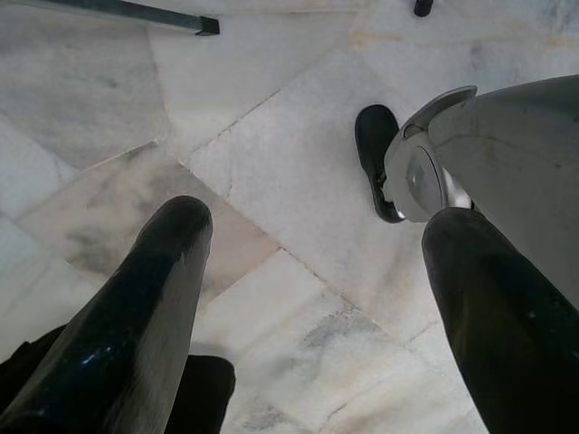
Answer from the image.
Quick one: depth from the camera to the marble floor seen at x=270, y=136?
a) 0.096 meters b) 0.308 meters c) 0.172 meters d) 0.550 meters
d)
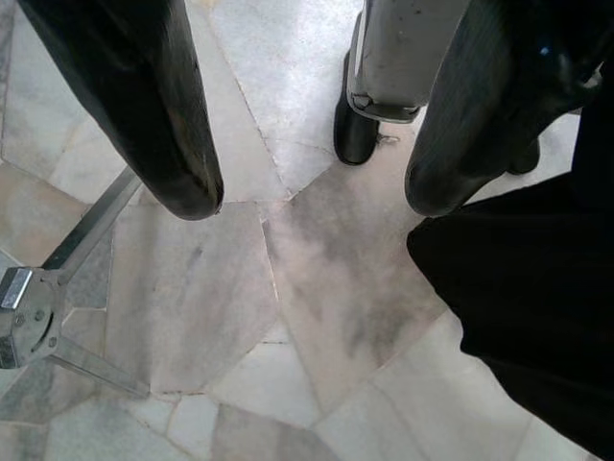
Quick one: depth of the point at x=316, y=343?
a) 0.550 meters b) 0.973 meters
a)
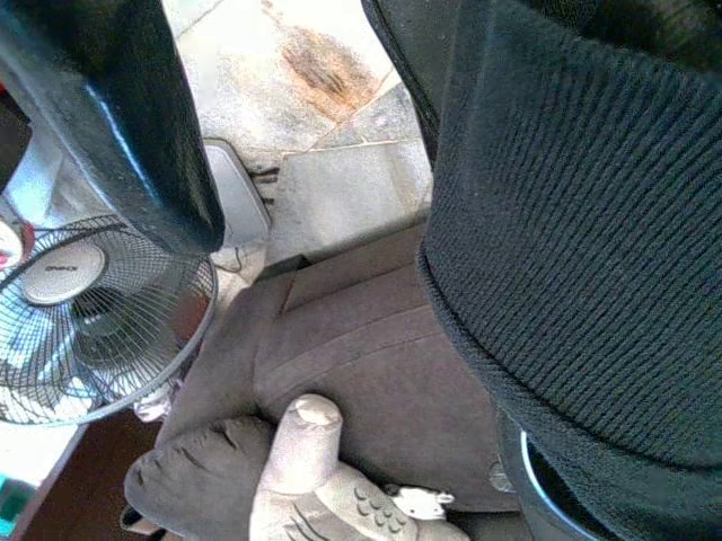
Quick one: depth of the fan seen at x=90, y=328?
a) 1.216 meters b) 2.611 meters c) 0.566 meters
c)
